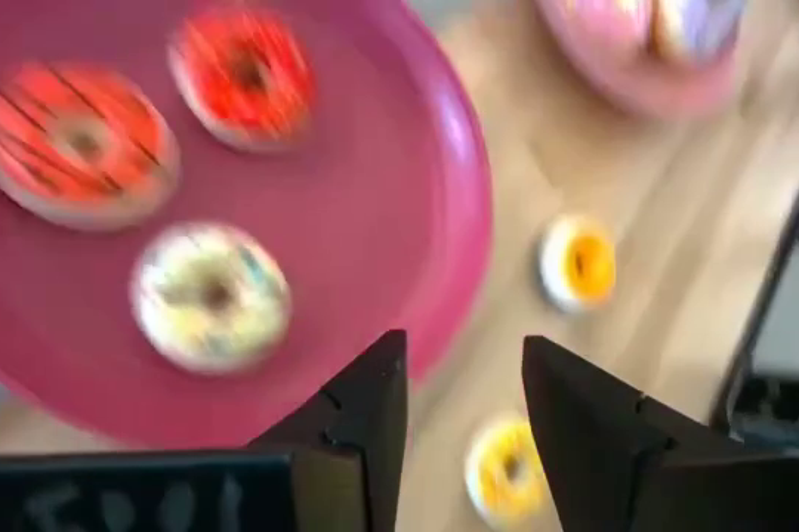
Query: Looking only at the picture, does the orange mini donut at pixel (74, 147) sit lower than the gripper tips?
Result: No.
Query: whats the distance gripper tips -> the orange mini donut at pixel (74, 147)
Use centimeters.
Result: ~14.4 cm.
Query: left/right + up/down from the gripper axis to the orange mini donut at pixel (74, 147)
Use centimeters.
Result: 12.4 cm left, 4.1 cm up.
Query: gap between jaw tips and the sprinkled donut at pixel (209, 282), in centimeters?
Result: ~11.6 cm.
